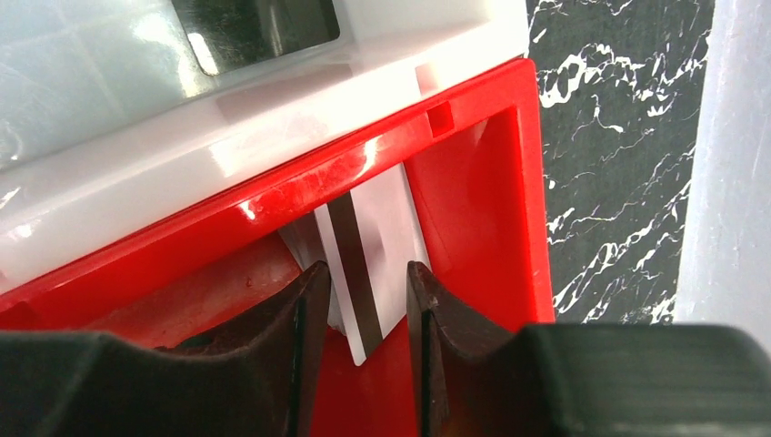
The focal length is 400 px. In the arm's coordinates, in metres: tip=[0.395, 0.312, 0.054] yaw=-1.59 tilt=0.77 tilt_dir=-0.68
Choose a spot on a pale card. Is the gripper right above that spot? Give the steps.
Pale card: pixel (368, 265)
Spot straight below the gripper: (348, 257)
Error right in the image ≈ 0.010 m
Error up in the image ≈ -0.007 m
Image right, in the arm's axes = (cos(yaw), sin(yaw)) = (cos(-1.59), sin(-1.59)) = (-0.019, -1.000)
Image up, in the arm's axes = (-sin(yaw), cos(yaw)) = (1.000, -0.019)
Move = error right * image right + error up * image up = 0.010 * (-0.019, -1.000) + (-0.007) * (1.000, -0.019) = (-0.007, -0.010) m
New position = tip + move = (0.395, 0.312) + (-0.007, -0.010) = (0.388, 0.302) m
Length of the move = sqrt((-0.007)^2 + (-0.010)^2) = 0.012 m
Lined up (within 0.02 m)? 0.012 < 0.02, so yes
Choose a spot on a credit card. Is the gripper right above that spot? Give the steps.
Credit card: pixel (387, 240)
Spot straight below the gripper: (348, 257)
Error right in the image ≈ 0.022 m
Error up in the image ≈ 0.001 m
Image right, in the arm's axes = (cos(yaw), sin(yaw)) = (cos(-1.59), sin(-1.59)) = (-0.019, -1.000)
Image up, in the arm's axes = (-sin(yaw), cos(yaw)) = (1.000, -0.019)
Move = error right * image right + error up * image up = 0.022 * (-0.019, -1.000) + 0.001 * (1.000, -0.019) = (0.001, -0.022) m
New position = tip + move = (0.395, 0.312) + (0.001, -0.022) = (0.396, 0.290) m
Length of the move = sqrt(0.001^2 + (-0.022)^2) = 0.022 m
Lined up (within 0.02 m)? 0.022 >= 0.02, so no
